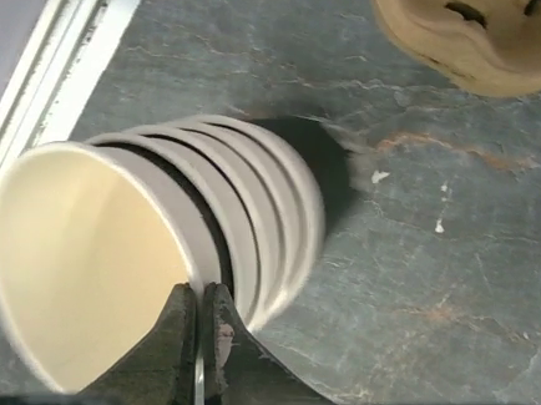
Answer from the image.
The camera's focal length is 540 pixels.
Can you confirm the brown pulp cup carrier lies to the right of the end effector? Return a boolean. true
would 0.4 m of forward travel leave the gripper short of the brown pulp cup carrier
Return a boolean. false
